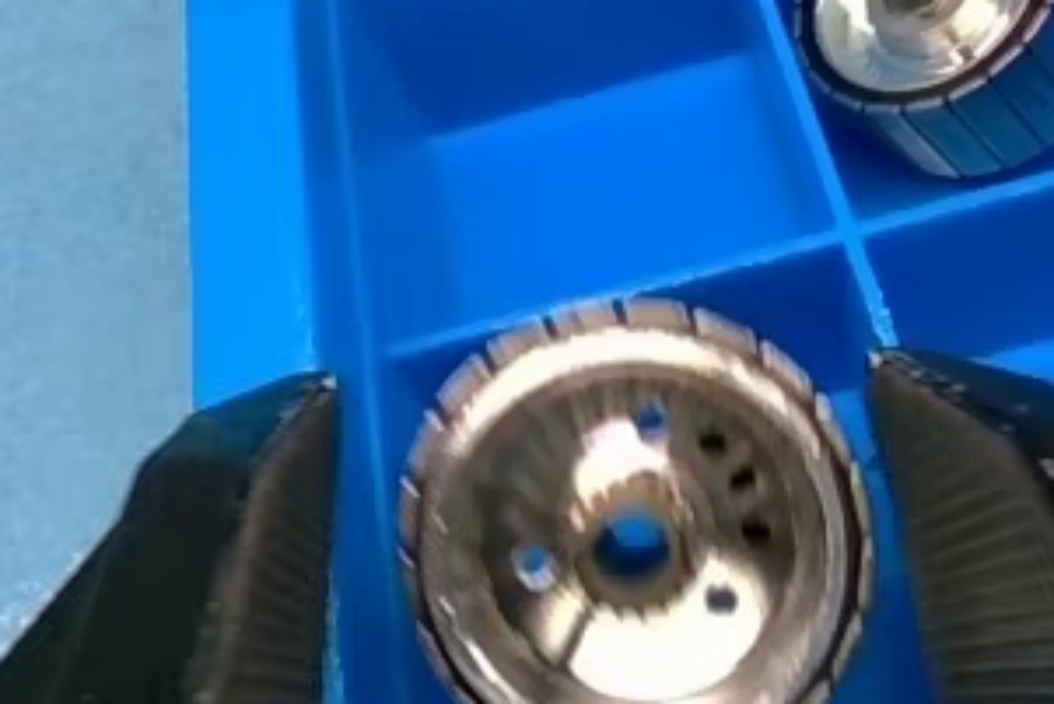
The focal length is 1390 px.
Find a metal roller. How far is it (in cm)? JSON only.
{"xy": [639, 576], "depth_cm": 13.3}
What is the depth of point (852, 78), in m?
0.169
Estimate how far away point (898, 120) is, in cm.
16.7
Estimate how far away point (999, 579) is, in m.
0.082
